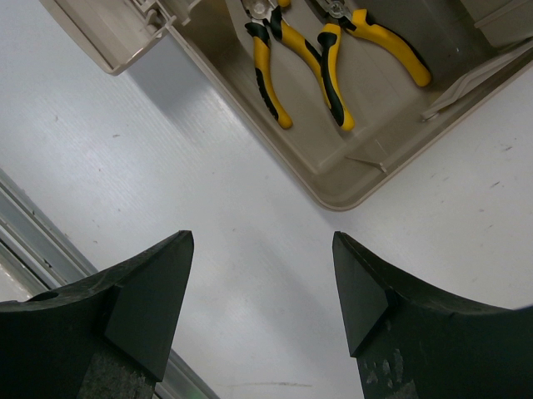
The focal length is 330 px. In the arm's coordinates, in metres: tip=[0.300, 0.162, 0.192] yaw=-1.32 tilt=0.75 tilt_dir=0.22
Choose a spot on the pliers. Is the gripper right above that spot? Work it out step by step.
Pliers: pixel (384, 35)
Going straight down, the gripper lands at: (264, 195)
Gap right in the picture ≈ 0.105 m
Gap up in the picture ≈ 0.145 m
Picture right, in the arm's axes = (cos(yaw), sin(yaw)) = (cos(-1.32), sin(-1.32)) = (0.248, -0.969)
Picture up, in the arm's axes = (-sin(yaw), cos(yaw)) = (0.969, 0.248)
Move = gap right × picture right + gap up × picture up = 0.105 × (0.248, -0.969) + 0.145 × (0.969, 0.248) = (0.167, -0.066) m
Target = tip + move = (0.300, 0.162) + (0.167, -0.066) = (0.467, 0.096) m
Distance to move = √(0.167² + (-0.066)²) = 0.180 m
Lined up (within 0.02 m)? 0.180 ≥ 0.02, so no
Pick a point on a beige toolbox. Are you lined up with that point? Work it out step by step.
Beige toolbox: pixel (400, 116)
Going straight down, the gripper lands at: (264, 195)
Gap right in the picture ≈ 0.120 m
Gap up in the picture ≈ 0.074 m
Picture right, in the arm's axes = (cos(yaw), sin(yaw)) = (cos(-1.32), sin(-1.32)) = (0.248, -0.969)
Picture up, in the arm's axes = (-sin(yaw), cos(yaw)) = (0.969, 0.248)
Move = gap right × picture right + gap up × picture up = 0.120 × (0.248, -0.969) + 0.074 × (0.969, 0.248) = (0.101, -0.098) m
Target = tip + move = (0.300, 0.162) + (0.101, -0.098) = (0.401, 0.064) m
Distance to move = √(0.101² + (-0.098)²) = 0.141 m
Lined up (within 0.02 m)? 0.141 ≥ 0.02, so no
